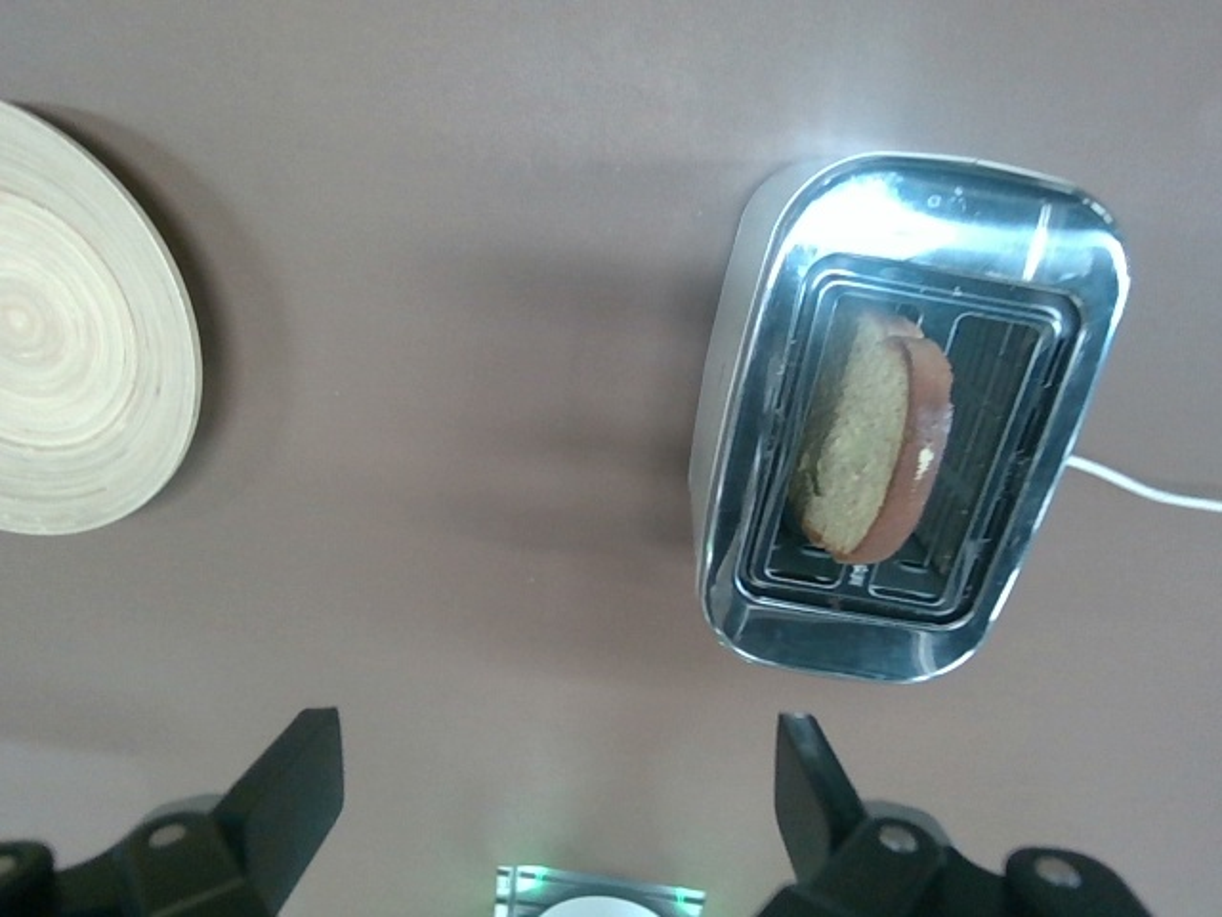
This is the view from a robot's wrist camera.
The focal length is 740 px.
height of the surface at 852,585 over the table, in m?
0.180

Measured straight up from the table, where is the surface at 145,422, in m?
0.027

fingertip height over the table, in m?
0.374

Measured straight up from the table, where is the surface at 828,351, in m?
0.171

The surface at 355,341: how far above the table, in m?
0.000

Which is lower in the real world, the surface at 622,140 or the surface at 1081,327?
surface at 622,140

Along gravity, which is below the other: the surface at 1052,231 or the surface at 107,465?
surface at 107,465

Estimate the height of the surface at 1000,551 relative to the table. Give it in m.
0.182

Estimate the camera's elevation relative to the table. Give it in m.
0.505

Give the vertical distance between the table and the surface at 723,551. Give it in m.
0.179

